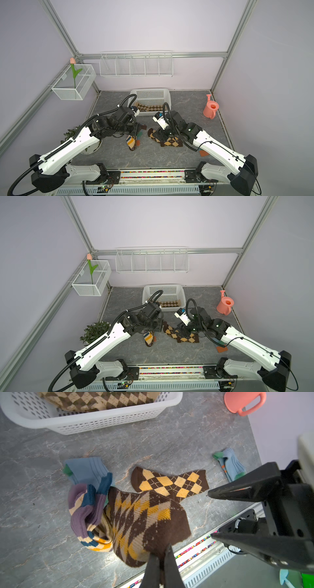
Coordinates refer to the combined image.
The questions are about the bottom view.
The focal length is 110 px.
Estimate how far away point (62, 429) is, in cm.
24.6
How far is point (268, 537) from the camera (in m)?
0.089
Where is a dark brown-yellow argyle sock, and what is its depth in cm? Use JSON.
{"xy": [145, 521], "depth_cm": 8.6}
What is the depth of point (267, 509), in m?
0.131
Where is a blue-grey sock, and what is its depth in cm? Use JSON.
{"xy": [86, 471], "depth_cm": 27.5}
